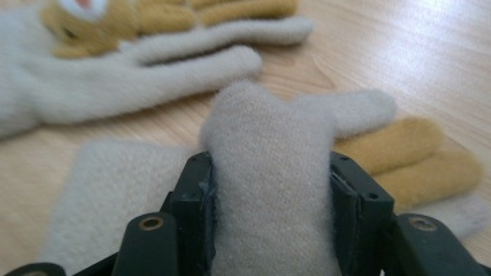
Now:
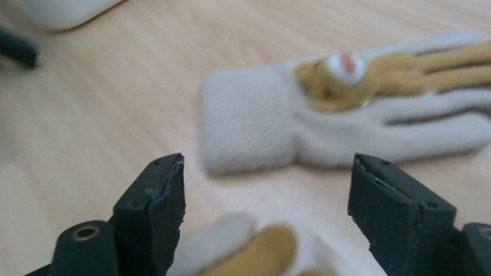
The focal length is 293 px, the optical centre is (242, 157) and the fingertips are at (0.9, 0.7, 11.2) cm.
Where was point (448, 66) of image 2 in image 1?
out of view
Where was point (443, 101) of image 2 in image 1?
[208, 35]
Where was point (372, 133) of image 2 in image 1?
[124, 77]
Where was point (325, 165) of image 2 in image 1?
[71, 121]
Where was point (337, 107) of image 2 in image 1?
[84, 52]
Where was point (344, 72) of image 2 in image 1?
[79, 7]
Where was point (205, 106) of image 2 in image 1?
out of view
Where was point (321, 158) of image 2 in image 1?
[62, 114]
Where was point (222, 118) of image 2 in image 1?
out of view
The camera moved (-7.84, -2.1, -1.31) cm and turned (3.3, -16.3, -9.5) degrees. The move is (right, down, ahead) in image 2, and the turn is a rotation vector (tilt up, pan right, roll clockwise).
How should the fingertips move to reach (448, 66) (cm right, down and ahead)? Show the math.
Match in image 1: out of view, so can't triangulate
Estimated depth ≈ 17.9 cm
Right of the camera ≈ 12.8 cm
Down from the camera ≈ -5.7 cm
From the fingertips = (right, down, depth) − fingertips = (12.8, -5.7, 17.9) − (0.9, 0.7, 11.2) = (11.9, -6.4, 6.7) cm
Between the fingers? no
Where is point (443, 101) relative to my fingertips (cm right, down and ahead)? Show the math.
Match in image 1: (208, 35)
Lens distortion: small
Corrected for the turn = (208, 35) rotated by (-3.3, 16.3, 9.5) degrees = (311, 56)
Disparity in x = 311 − 443 = -132 px
Pixels from centre = 311 − 242 = 69 px
Depth = (focal length × move right − pixels from centre × move ahead) ÷ disparity = (293 × (-7.84) − 69 × (-1.31)) ÷ (-132) = (-2297.12 − (-90.39)) ÷ (-132) = -2206.73 ÷ (-132) = 16.7 cm
Right of the camera ≈ 11.6 cm
Down from the camera ≈ -3.3 cm
From the fingertips = (right, down, depth) − fingertips = (11.6, -3.3, 16.7) − (0.9, 0.7, 11.2) = (10.7, -4.0, 5.5) cm
Between the fingers? no
